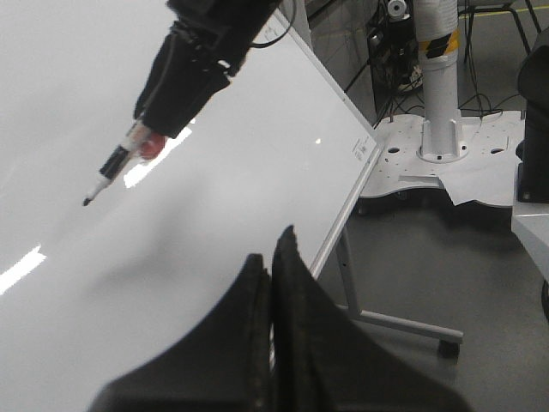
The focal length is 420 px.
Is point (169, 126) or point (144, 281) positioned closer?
point (169, 126)

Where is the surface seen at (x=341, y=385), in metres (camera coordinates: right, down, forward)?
(0.010, 0.029, 0.062)

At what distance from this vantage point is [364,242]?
1.66 metres

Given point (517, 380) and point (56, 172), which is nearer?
point (56, 172)

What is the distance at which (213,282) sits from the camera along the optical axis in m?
0.47

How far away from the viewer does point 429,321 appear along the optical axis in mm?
1294

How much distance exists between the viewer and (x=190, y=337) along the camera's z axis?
77 millimetres

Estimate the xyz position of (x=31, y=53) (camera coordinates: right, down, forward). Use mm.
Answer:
(-262, -143, 456)

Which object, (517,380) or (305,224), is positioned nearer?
(305,224)

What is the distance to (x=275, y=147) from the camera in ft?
1.92

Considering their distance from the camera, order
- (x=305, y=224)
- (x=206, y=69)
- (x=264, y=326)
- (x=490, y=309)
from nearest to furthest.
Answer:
(x=264, y=326), (x=206, y=69), (x=305, y=224), (x=490, y=309)

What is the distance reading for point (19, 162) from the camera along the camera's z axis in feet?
1.35

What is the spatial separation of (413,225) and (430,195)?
0.21 m

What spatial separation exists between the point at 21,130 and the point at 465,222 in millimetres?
1550

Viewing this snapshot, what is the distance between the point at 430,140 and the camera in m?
1.77

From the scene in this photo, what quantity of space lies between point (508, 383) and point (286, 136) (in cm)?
96.1

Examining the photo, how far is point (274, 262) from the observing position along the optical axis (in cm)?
11.8

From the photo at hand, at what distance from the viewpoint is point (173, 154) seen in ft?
1.64

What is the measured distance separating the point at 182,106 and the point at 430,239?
56.46 inches

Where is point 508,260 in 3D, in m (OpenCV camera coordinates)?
(0.781, 0.246, 1.421)

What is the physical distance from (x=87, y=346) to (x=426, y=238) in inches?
55.90

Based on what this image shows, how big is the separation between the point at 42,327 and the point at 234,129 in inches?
12.33

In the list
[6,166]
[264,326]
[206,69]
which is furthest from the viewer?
[6,166]
